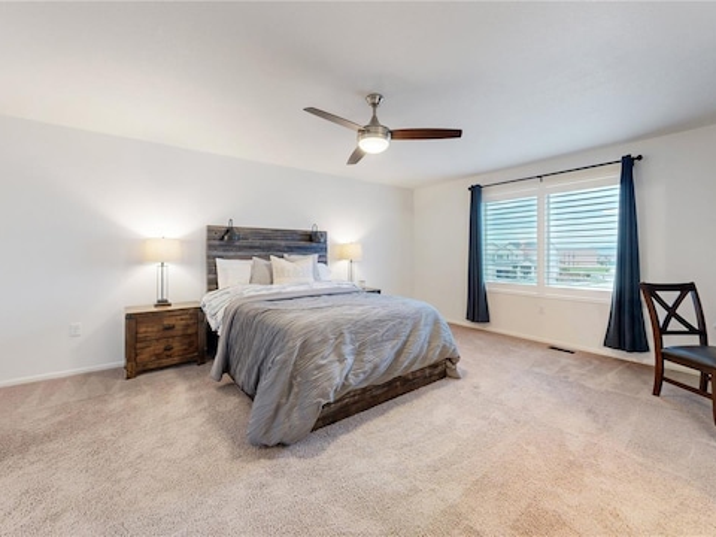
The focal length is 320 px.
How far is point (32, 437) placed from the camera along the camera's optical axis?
2.08 metres

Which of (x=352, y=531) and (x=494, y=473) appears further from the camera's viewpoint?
(x=494, y=473)

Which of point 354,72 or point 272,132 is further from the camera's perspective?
point 272,132

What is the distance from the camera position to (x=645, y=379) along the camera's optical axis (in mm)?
3083

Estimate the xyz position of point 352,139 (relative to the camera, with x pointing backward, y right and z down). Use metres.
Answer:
(-3.46, -0.06, -1.39)

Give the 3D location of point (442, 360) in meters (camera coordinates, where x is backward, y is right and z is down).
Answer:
(-3.04, 0.79, 0.86)

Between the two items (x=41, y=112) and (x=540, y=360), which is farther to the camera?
(x=540, y=360)

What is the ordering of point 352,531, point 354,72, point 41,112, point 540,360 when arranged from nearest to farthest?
point 352,531 < point 354,72 < point 41,112 < point 540,360

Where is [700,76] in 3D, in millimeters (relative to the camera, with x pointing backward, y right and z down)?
(-2310, 2424, -1359)

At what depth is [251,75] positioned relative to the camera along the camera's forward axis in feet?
7.38

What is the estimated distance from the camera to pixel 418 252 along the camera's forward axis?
611 centimetres

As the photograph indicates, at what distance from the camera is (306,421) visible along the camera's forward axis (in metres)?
2.02

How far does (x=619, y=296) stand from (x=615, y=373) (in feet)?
2.94

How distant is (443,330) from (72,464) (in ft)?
9.06

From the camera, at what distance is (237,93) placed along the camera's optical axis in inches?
98.2

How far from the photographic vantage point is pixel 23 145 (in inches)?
116

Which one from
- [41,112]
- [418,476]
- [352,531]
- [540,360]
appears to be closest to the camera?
[352,531]

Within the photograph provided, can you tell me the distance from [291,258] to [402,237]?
244 centimetres

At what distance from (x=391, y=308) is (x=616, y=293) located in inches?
108

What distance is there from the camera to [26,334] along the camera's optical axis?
117 inches

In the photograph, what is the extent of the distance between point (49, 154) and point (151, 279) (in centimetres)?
148

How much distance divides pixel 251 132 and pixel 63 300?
8.20ft

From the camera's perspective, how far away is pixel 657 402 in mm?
2611
